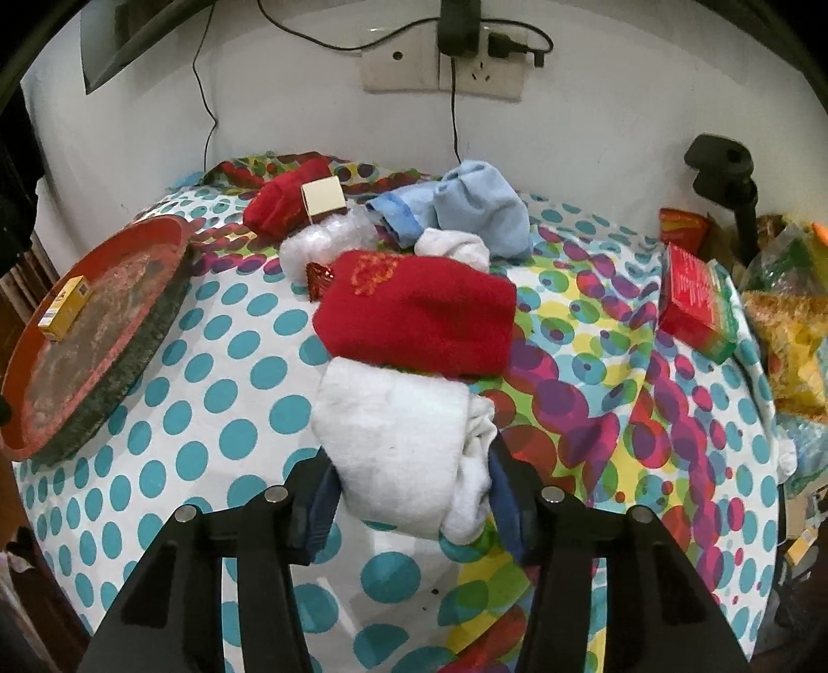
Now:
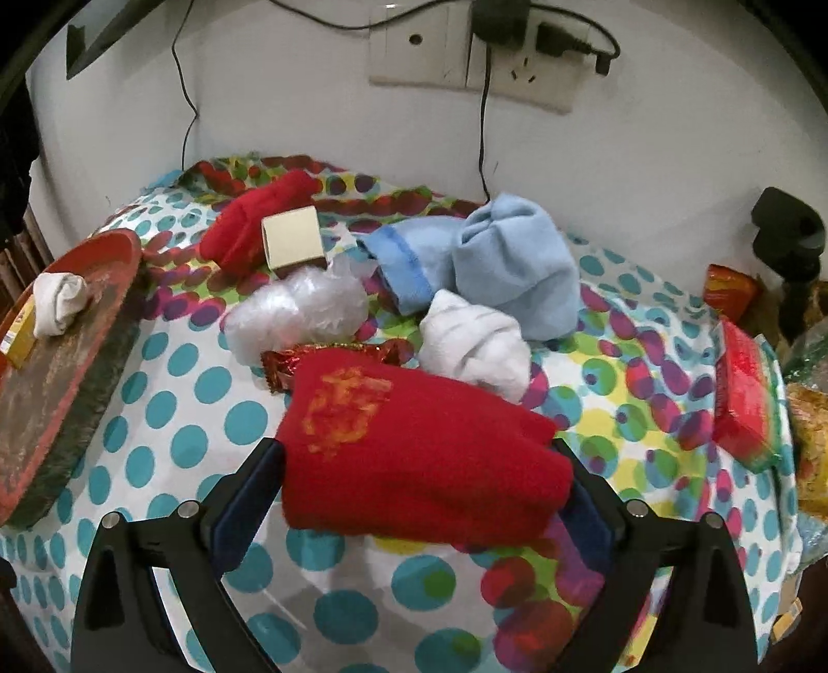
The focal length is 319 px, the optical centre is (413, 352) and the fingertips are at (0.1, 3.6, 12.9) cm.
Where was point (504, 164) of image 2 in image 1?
[473, 145]
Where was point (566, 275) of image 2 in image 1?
[514, 206]
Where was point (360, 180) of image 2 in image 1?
[362, 168]
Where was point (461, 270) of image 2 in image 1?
[440, 211]
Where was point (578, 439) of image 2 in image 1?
[539, 319]
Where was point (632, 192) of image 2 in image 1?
[578, 155]
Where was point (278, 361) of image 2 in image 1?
[318, 270]
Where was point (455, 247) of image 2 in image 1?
[434, 196]
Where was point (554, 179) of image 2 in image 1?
[514, 152]
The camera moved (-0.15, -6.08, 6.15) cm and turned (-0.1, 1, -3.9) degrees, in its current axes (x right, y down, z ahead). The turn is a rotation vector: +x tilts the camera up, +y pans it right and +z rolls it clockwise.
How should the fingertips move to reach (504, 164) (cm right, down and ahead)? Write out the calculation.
Same point in image 1: (473, 145)
Lens distortion: too large to triangulate
Depth by eye ≈ 22.9 cm
Right of the camera ≈ 7.7 cm
Down from the camera ≈ -15.9 cm
Offset = (right, down, depth) - fingertips = (7.7, -15.9, 22.9) - (0.1, 3.6, 12.9) = (7.6, -19.5, 10.0) cm
Between the fingers? no
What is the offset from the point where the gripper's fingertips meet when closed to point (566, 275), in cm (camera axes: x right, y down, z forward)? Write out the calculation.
Same point in image 1: (514, 206)
Lens distortion: too large to triangulate
Depth by eye ≈ 14.4 cm
Right of the camera ≈ 7.7 cm
Down from the camera ≈ -3.9 cm
Offset = (right, down, depth) - fingertips = (7.7, -3.9, 14.4) - (0.1, 3.6, 12.9) = (7.6, -7.5, 1.5) cm
Between the fingers? no
